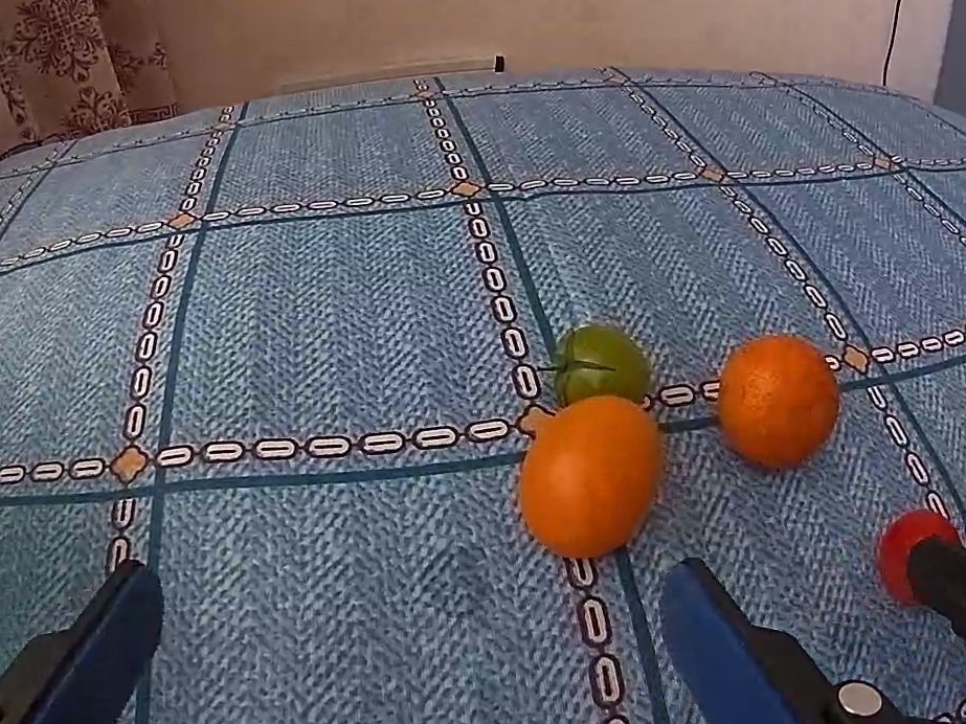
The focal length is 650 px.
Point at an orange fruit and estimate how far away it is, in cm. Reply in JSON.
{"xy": [590, 471], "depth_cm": 14.7}
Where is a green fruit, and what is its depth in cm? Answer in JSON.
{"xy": [597, 358], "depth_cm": 17.6}
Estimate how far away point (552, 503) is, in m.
0.149
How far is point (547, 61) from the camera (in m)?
1.047
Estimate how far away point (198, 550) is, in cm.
16.7
